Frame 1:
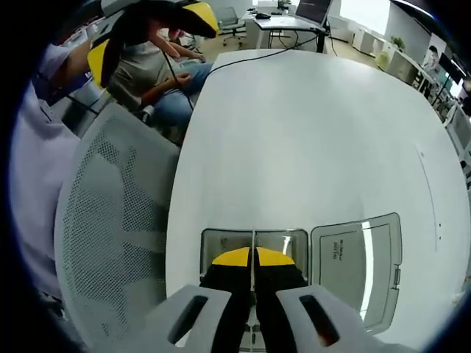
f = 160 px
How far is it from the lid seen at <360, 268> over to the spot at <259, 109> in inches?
12.2 inches
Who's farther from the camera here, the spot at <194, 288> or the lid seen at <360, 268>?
the lid seen at <360, 268>
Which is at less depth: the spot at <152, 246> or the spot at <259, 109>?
the spot at <152, 246>
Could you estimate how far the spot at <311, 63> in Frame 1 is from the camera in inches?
14.7 inches
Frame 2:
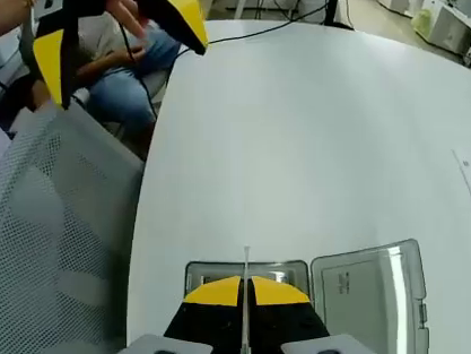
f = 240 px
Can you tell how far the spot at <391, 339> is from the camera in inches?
6.0 inches
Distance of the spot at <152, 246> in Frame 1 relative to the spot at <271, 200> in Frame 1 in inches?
8.2 inches
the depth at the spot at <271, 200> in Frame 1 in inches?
8.4 inches
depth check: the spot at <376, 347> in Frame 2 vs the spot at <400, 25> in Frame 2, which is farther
the spot at <400, 25> in Frame 2
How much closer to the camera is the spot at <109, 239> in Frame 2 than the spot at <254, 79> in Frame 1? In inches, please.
3.0 inches
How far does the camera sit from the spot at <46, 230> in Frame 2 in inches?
7.5 inches
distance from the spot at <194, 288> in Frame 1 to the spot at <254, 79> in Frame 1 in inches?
16.4 inches
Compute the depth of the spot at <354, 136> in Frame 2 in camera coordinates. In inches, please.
13.7 inches
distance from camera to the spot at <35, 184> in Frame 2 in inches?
7.3 inches
